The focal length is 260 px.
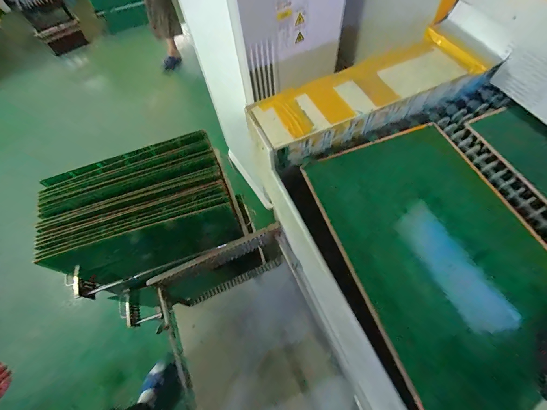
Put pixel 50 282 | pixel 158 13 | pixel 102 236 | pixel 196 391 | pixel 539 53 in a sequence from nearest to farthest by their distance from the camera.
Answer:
pixel 539 53, pixel 102 236, pixel 196 391, pixel 50 282, pixel 158 13

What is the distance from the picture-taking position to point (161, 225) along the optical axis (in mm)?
1066

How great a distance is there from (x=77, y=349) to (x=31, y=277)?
1.924 ft

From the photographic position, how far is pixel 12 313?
1572mm

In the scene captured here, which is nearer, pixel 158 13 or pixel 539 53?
pixel 539 53

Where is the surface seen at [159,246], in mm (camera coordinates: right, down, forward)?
(-474, 174, 1082)

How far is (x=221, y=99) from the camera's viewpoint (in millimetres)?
1472

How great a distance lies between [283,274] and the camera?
0.962m

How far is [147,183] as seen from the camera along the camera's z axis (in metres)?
0.817

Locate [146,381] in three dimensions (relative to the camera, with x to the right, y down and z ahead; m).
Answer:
(-0.592, 0.818, 1.214)

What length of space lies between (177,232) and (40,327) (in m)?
1.193

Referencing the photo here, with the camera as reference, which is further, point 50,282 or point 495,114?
point 50,282

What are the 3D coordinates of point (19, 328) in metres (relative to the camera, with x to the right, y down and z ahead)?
(-1.480, 0.721, 1.520)

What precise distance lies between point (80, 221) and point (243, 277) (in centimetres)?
54.3

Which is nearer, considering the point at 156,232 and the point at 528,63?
the point at 528,63

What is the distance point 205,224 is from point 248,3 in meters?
0.799

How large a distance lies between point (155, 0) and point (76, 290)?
2.141m

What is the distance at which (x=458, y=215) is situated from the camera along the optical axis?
0.551 metres

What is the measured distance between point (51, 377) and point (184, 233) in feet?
3.949

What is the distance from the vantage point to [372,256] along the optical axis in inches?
25.17

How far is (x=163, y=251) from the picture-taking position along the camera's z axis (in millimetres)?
1091

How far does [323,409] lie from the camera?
78.1cm

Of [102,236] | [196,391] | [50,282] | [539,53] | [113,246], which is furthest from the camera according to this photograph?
[50,282]
